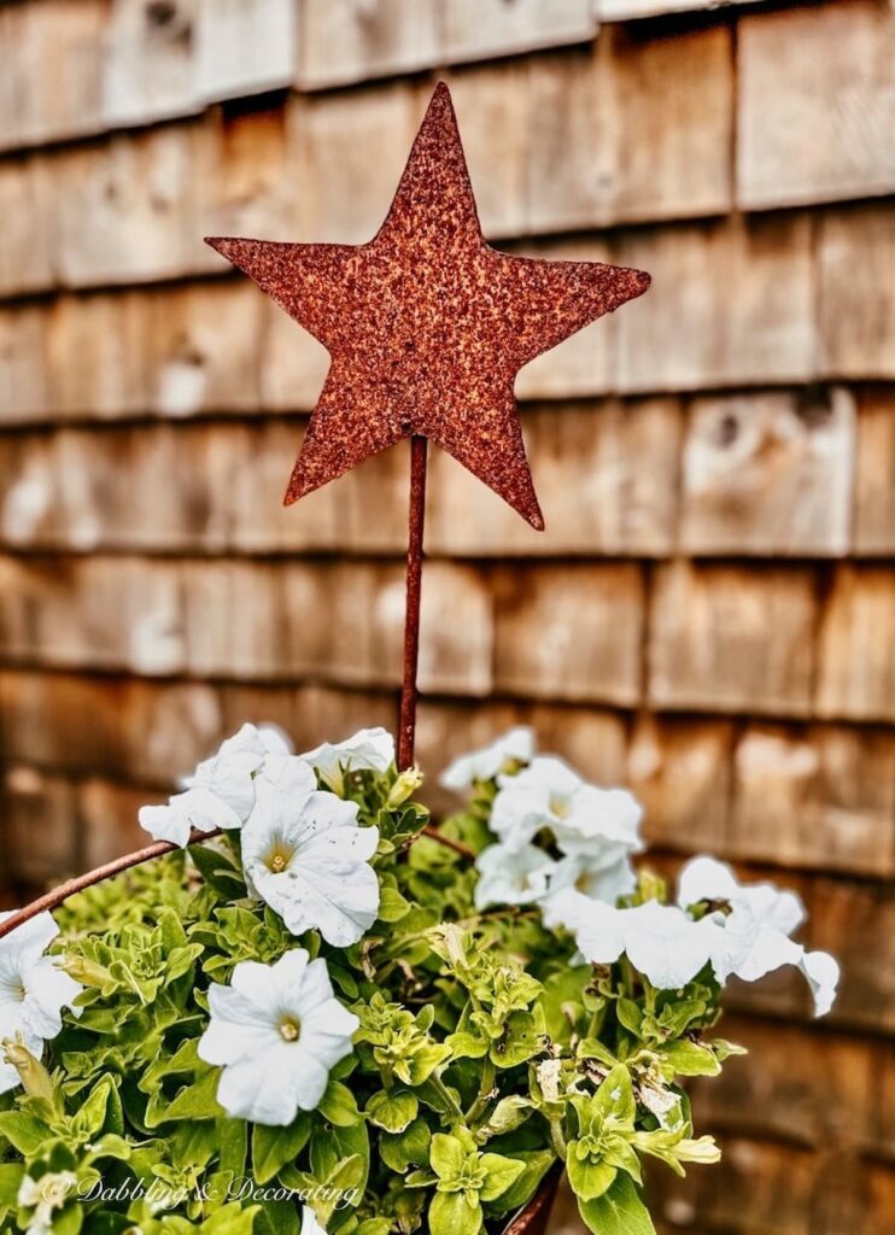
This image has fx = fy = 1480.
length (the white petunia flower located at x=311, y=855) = 7.9 centimeters
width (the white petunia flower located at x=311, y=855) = 5.5 centimeters
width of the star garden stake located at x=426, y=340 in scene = 19.9 centimeters
